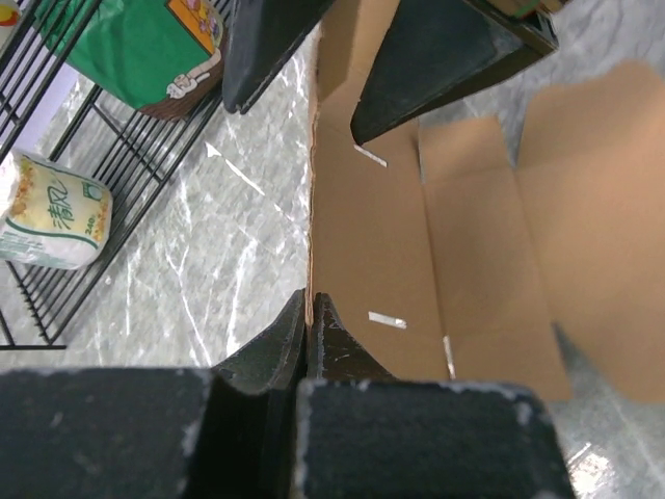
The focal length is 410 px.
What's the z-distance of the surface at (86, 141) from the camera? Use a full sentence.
The range from the camera to the surface at (86, 141) is 48.7 centimetres.
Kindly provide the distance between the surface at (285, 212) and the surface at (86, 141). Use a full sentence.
From the surface at (285, 212) to the surface at (86, 141) it is 31.2 centimetres.
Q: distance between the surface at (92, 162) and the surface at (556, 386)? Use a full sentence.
A string stretched from the surface at (92, 162) to the surface at (556, 386) would measure 50.8 centimetres.
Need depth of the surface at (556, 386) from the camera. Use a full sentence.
Along the camera's viewing axis, the surface at (556, 386) is 22.9 centimetres out.
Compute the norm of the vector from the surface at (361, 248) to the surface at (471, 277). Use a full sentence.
A string stretched from the surface at (361, 248) to the surface at (471, 277) would measure 8.7 centimetres.
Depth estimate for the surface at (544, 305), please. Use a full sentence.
The estimated depth of the surface at (544, 305) from the camera is 23.9 centimetres.
